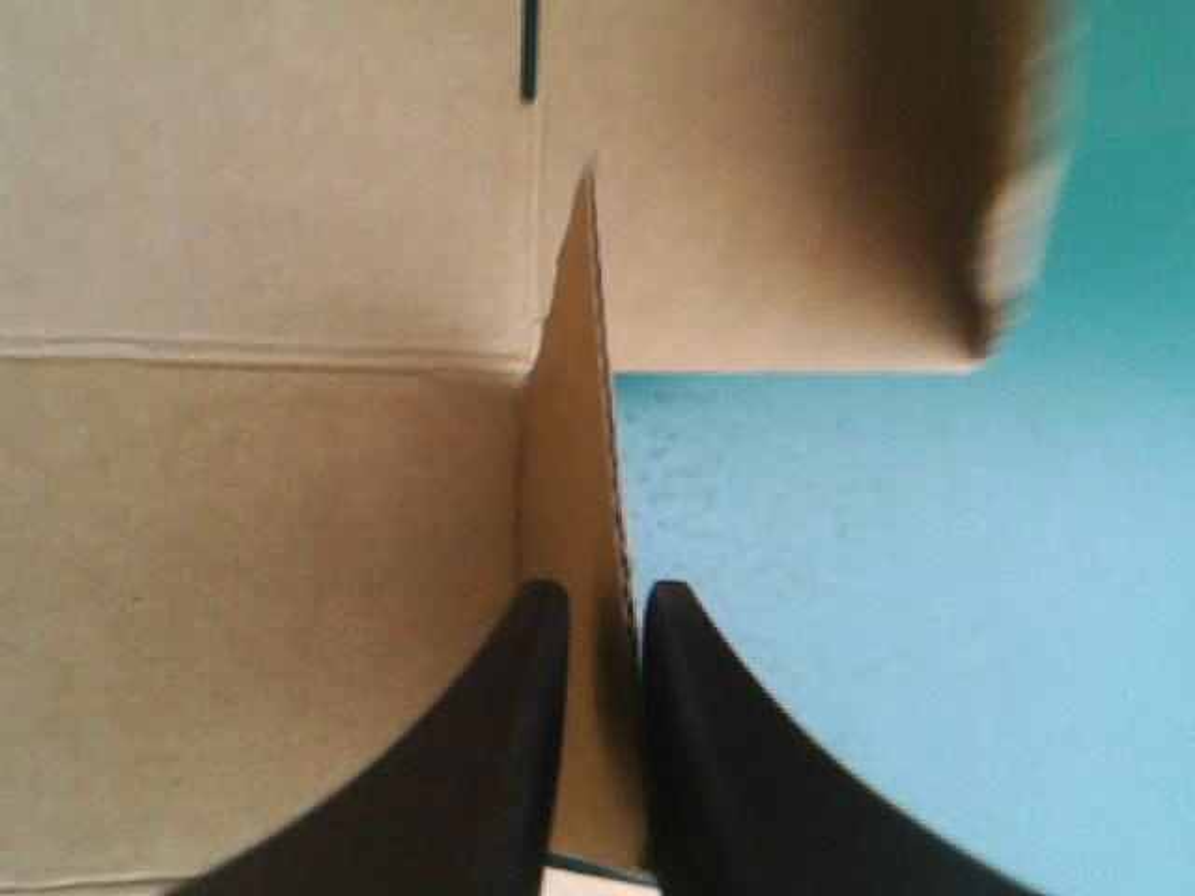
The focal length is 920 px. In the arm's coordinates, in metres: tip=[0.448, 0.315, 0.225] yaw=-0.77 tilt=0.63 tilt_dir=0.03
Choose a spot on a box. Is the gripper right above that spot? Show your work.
Box: pixel (262, 521)
Going straight down, the gripper lands at: (374, 561)
Offset right in the picture ≈ -0.027 m
Offset up in the picture ≈ 0.010 m
Picture right, in the arm's axes = (cos(yaw), sin(yaw)) = (cos(-0.77), sin(-0.77)) = (0.718, -0.696)
Picture up, in the arm's axes = (-sin(yaw), cos(yaw)) = (0.696, 0.718)
Move = offset right × picture right + offset up × picture up = -0.027 × (0.718, -0.696) + 0.010 × (0.696, 0.718) = (-0.012, 0.026) m
Goal = tip + move = (0.448, 0.315) + (-0.012, 0.026) = (0.436, 0.341) m
Length of the move = √((-0.012)² + 0.026²) = 0.029 m
Lined up (within 0.02 m)? 0.029 ≥ 0.02, so no
